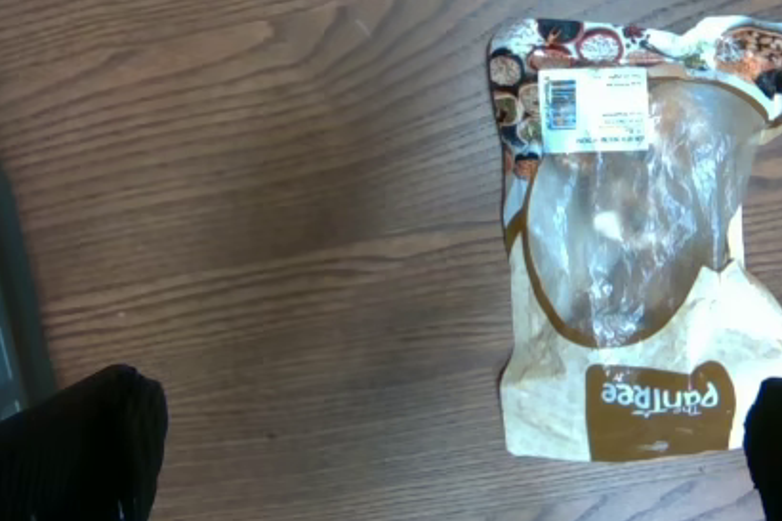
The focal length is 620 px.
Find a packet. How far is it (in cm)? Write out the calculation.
Position in the image: (639, 109)
Opposite edges: (653, 30), (658, 457)
Span in the image = sqrt((658 - 653)**2 + (457 - 30)**2) = 427 px
Real span ~ 20.6 cm
Distance = focal length * real span / span in the image = 620 * 20.6 / 427 = 29.9 cm
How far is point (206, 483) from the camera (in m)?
0.34
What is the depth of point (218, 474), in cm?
33.8
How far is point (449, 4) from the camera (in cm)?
31.5
